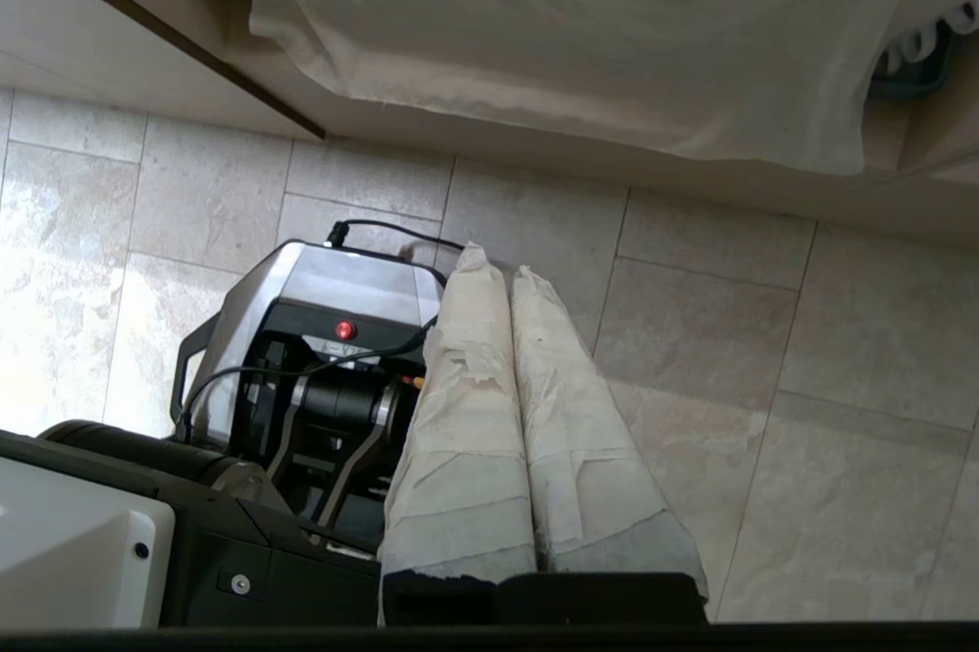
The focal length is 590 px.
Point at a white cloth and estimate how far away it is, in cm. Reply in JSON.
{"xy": [689, 78], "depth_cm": 61.8}
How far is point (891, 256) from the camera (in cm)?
101.1
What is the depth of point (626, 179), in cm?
98.7
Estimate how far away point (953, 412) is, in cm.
102.9
